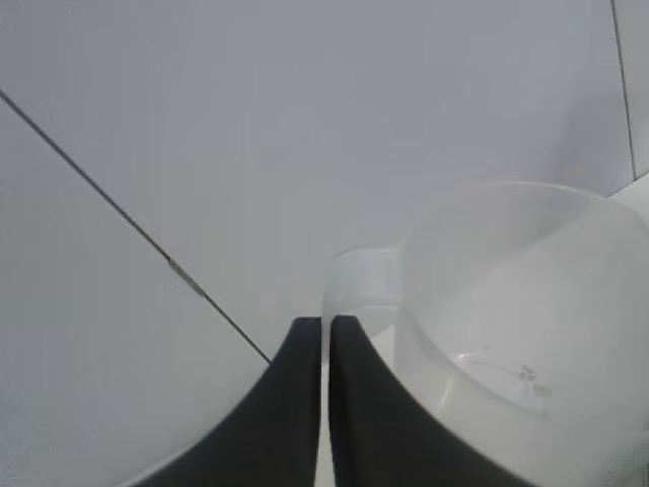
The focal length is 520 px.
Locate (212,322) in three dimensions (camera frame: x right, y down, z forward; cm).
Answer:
(-9.4, 7.2, 43.0)

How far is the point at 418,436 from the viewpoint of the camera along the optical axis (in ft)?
0.241

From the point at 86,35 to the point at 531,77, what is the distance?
0.312 meters

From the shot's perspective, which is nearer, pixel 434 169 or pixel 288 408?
pixel 288 408

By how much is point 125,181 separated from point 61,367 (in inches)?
6.63

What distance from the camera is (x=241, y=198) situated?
0.375m

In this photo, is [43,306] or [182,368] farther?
[182,368]

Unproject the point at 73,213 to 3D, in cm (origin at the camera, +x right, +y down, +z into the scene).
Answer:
(-16.2, -1.3, 33.8)

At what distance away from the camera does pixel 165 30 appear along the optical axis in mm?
295

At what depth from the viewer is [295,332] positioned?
0.362ft

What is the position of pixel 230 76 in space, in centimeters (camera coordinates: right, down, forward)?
(-6.0, -9.6, 32.4)

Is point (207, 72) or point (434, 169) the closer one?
point (207, 72)

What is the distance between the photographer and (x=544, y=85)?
0.417 meters

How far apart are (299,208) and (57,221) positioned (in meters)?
0.162

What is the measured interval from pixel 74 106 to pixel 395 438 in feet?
0.956

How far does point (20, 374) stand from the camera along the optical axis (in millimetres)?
394

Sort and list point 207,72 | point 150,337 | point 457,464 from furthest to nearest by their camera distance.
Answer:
point 150,337, point 207,72, point 457,464

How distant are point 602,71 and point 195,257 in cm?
35.5

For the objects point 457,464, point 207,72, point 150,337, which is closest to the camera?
point 457,464

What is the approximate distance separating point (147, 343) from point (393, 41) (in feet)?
0.961

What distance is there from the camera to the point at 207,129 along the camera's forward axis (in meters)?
0.337

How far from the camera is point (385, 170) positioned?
0.407m

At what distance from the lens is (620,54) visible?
16.94 inches
